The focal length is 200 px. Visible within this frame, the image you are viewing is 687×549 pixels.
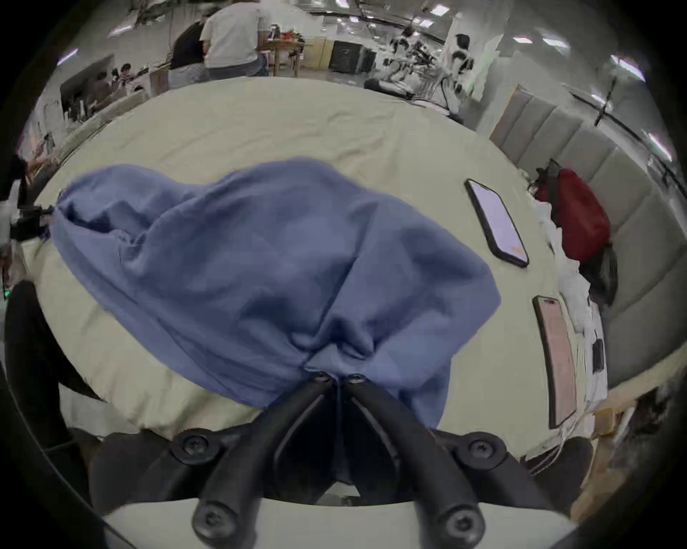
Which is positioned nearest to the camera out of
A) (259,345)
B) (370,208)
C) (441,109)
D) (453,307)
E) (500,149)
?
(259,345)

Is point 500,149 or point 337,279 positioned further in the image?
point 500,149

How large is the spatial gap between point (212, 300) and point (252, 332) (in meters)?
0.033

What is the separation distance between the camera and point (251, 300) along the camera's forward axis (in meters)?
0.107

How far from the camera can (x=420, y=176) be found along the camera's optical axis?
246 millimetres

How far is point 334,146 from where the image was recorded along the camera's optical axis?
0.794 feet

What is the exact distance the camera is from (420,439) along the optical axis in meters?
0.049

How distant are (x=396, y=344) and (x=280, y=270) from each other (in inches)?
3.28

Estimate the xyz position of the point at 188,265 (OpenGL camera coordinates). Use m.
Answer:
(-0.105, 0.006, -0.111)

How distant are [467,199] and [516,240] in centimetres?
9.3

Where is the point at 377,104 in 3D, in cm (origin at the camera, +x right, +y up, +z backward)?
(10.2, 51.6, -46.9)

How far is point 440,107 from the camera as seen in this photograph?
1.824m

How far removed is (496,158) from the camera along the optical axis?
46.9cm

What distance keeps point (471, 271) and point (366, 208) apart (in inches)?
3.78

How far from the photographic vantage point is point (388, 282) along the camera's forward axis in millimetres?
130

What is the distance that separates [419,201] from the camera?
0.212 m

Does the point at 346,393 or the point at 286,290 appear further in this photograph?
the point at 286,290

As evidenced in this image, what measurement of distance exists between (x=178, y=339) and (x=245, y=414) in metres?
0.060

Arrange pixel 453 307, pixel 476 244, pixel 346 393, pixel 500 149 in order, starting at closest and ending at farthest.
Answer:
pixel 346 393 → pixel 453 307 → pixel 476 244 → pixel 500 149

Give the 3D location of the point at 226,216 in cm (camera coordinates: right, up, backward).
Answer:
(-8.9, 4.5, -13.5)

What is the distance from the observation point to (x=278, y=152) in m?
0.212

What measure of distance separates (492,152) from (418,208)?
660 mm

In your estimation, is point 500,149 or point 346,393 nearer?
point 346,393
